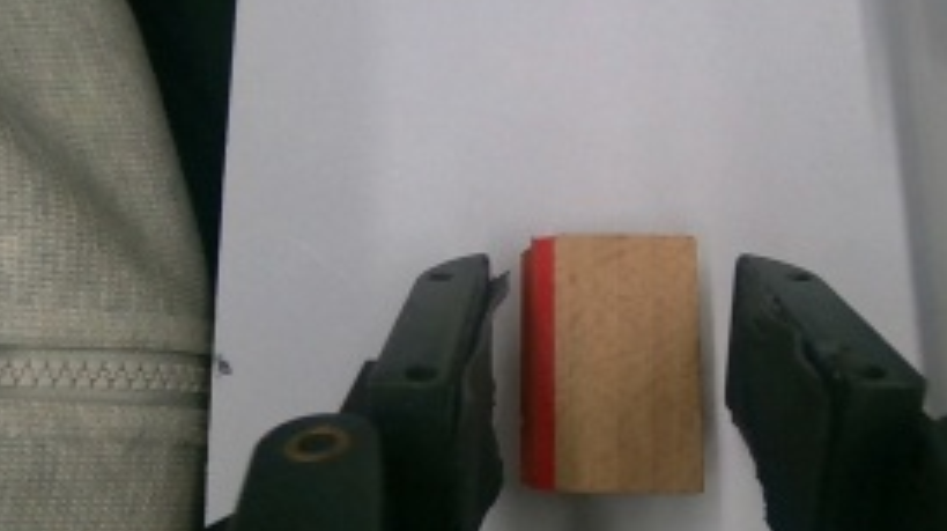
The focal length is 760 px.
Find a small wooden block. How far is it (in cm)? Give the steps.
Pixel: (608, 310)
Edge pixels: (612, 237), (612, 491)
Span in pixels = 491 - 237 = 254 px
Real span: about 3.4 cm
Distance from the camera = focal length * real span / span in pixels = 760 * 3.4 / 254 = 10.2 cm
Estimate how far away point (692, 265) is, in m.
0.105
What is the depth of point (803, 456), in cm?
7.6
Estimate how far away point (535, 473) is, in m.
0.103
